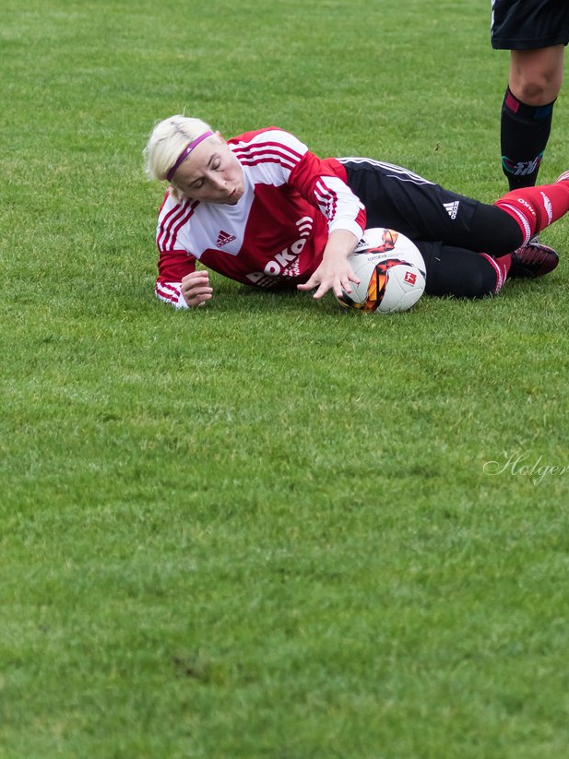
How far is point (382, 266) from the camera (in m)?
9.59
